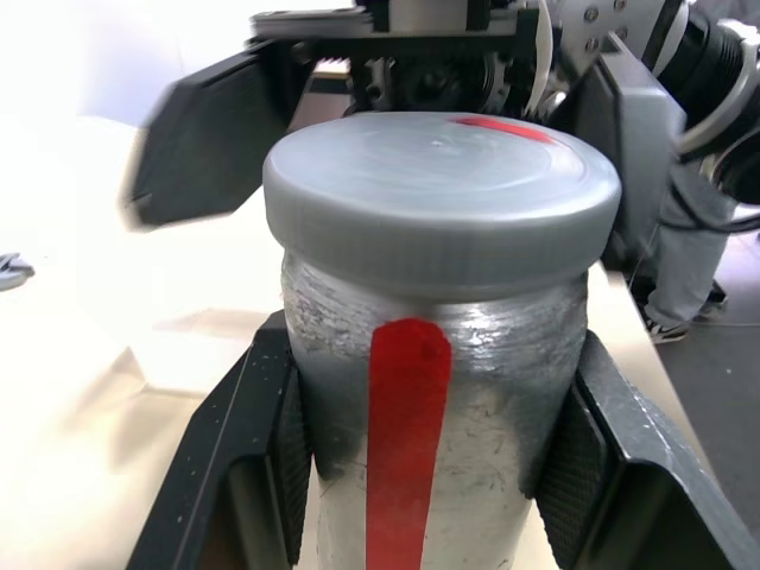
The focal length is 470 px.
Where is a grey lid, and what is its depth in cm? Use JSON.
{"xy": [412, 202], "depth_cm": 5.5}
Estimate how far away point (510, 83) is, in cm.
12.7
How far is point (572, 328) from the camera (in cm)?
6.3
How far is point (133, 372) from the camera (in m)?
0.273
